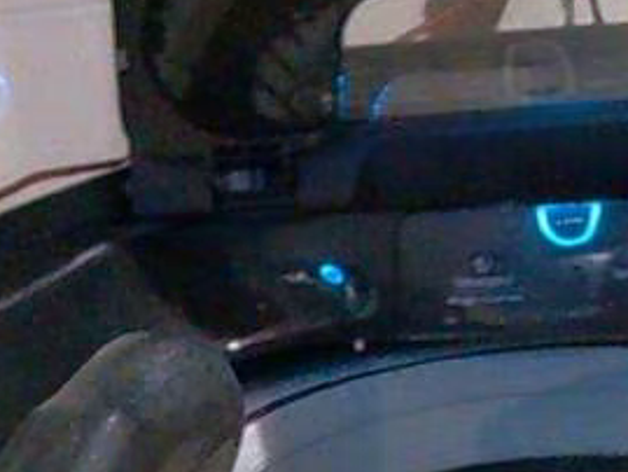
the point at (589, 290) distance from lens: 59.9 cm.
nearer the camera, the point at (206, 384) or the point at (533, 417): The point at (206, 384).
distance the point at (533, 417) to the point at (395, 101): 24.5 cm.
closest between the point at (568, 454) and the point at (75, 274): The point at (75, 274).
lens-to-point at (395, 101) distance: 62.8 cm.
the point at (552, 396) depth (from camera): 66.1 cm.
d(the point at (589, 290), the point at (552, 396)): 10.1 cm.
